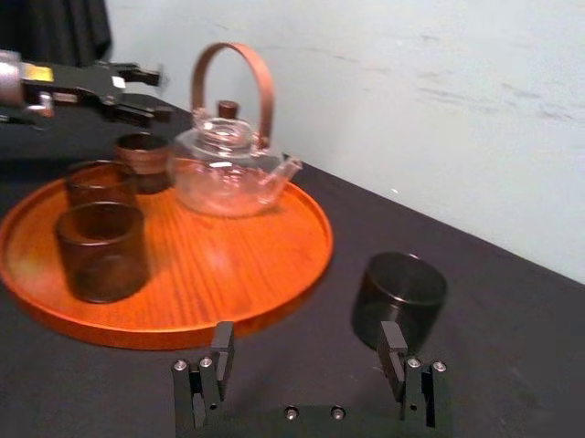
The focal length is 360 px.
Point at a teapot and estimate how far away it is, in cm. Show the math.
Location: (226, 171)
Edge pixels: (197, 61), (251, 214)
Size in the image = sqrt((251 - 197)**2 + (214 - 61)**2) = 162 px
Physical size ~ 19.2 cm
Distance from the camera = focal length * physical size / size in the image = 360 * 19.2 / 162 = 42.7 cm
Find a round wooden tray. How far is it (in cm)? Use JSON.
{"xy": [244, 271], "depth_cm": 35.3}
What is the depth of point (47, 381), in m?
0.233
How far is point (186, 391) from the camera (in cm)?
14.2
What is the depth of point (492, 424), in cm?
25.0
